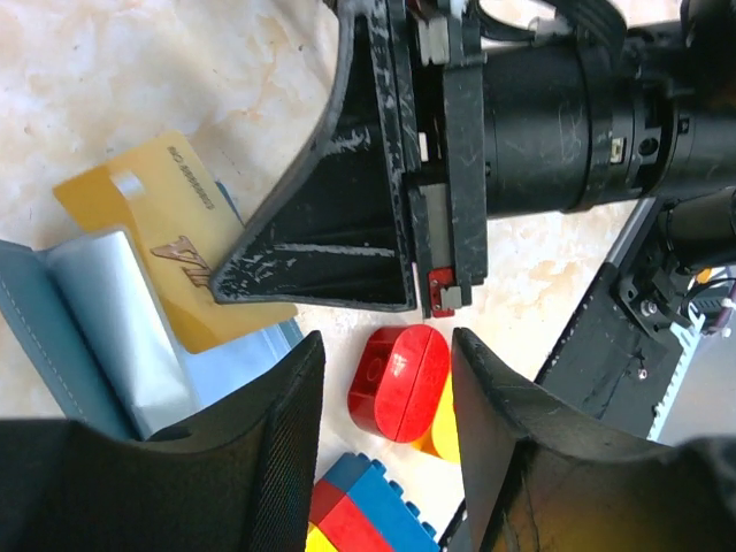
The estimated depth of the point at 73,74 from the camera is two hundred thirty-four millimetres.
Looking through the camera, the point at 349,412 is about two hundred seventy-nine millimetres away.
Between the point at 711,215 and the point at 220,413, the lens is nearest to the point at 220,413.
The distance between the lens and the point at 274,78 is two hundred seventy-nine millimetres.
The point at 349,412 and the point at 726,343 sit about three hundred ninety-five millimetres from each other.
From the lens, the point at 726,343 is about four hundred fifty-six millimetres away.
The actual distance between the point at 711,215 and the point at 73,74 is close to four hundred thirty-four millimetres.
